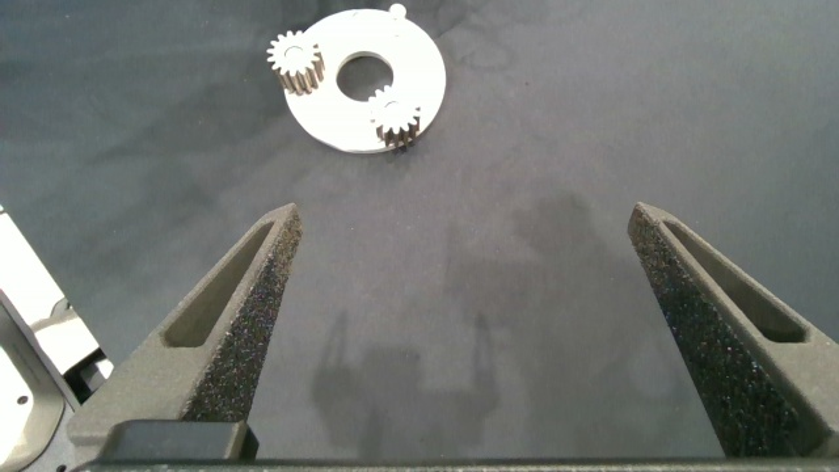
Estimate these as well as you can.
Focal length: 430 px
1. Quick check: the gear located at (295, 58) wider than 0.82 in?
yes
